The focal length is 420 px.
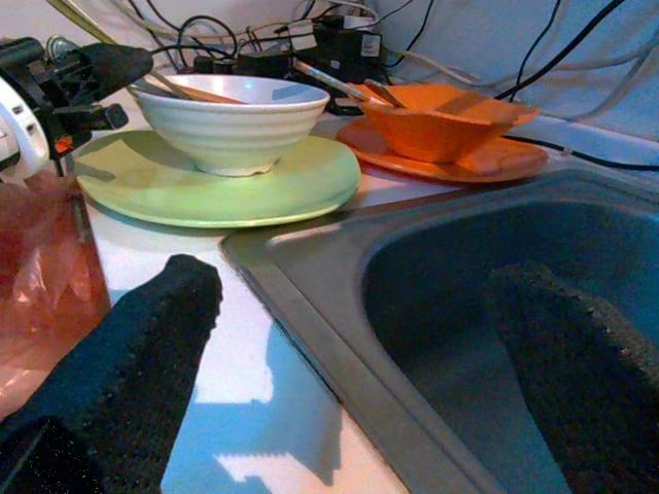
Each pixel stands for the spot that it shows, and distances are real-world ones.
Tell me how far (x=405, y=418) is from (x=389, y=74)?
0.707 meters

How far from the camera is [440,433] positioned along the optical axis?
0.154 meters

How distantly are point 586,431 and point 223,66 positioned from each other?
2.303 feet

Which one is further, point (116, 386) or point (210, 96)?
point (210, 96)

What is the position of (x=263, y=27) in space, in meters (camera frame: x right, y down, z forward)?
(-0.126, -0.420, 0.797)

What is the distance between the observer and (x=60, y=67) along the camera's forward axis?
0.239m

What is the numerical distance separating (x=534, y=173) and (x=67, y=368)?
453 millimetres

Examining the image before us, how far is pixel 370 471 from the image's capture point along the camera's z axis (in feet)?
0.453

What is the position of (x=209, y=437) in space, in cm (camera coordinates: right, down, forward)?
(-4.2, 6.9, 14.7)

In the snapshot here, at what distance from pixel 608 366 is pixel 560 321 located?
0.45 inches

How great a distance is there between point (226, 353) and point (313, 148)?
0.261 meters

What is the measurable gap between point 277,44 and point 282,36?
0.021 meters

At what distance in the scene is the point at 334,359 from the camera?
0.182m

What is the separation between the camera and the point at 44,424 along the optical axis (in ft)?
0.172

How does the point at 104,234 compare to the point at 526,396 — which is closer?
the point at 526,396

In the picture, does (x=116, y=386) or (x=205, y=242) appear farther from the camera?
(x=205, y=242)

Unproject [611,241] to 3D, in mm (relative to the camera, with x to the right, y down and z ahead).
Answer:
(268, -3, 388)

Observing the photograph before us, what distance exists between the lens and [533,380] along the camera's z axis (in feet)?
0.274

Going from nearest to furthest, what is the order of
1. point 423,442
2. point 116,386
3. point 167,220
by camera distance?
point 116,386, point 423,442, point 167,220

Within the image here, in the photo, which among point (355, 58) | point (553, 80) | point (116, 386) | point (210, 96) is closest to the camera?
point (116, 386)

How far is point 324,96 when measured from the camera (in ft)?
1.188

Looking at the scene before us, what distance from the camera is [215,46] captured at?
0.770 meters

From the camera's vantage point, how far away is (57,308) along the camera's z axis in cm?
41.6
